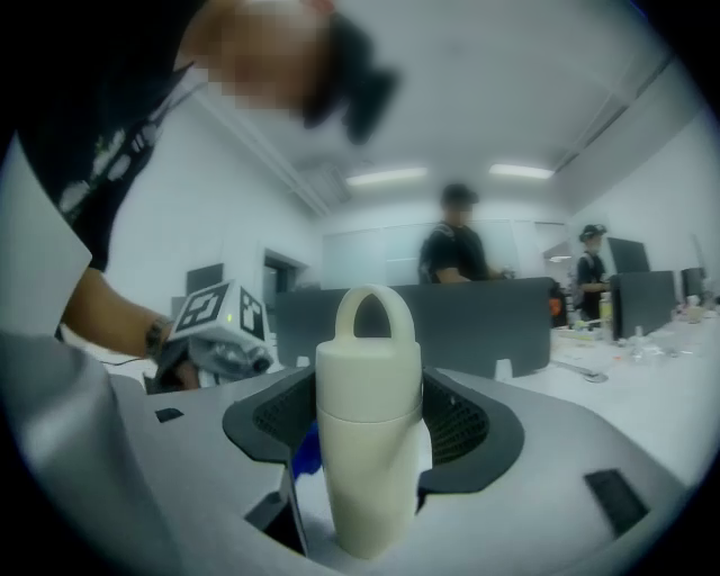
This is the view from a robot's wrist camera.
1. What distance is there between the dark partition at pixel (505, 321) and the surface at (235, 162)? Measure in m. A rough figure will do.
distance from the dark partition at pixel (505, 321) to the surface at (235, 162) is roughly 2.6 m
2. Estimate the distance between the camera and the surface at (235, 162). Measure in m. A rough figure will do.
The surface at (235, 162) lies at roughly 1.4 m from the camera.
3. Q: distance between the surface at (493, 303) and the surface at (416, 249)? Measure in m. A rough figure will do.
The surface at (493, 303) and the surface at (416, 249) are 2.2 m apart.
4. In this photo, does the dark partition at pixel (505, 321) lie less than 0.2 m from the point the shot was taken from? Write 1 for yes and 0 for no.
0
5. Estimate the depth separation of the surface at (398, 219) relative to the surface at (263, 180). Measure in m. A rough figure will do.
The surface at (398, 219) sits deeper in the scene than the surface at (263, 180), by 0.6 m.
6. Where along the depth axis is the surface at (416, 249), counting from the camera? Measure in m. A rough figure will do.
The distance between the lens and the surface at (416, 249) is 2.4 m.
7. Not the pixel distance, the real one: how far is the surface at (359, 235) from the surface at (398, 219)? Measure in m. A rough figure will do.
Measured point to point, the surface at (359, 235) and the surface at (398, 219) are 0.7 m apart.
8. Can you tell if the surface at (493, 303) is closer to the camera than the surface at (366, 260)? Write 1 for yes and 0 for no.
1
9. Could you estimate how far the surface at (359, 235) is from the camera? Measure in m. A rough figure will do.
From the viewpoint of this photo, the surface at (359, 235) is 2.6 m away.
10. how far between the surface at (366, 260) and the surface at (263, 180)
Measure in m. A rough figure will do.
The estimated distance from the surface at (263, 180) to the surface at (366, 260) is 1.8 m.
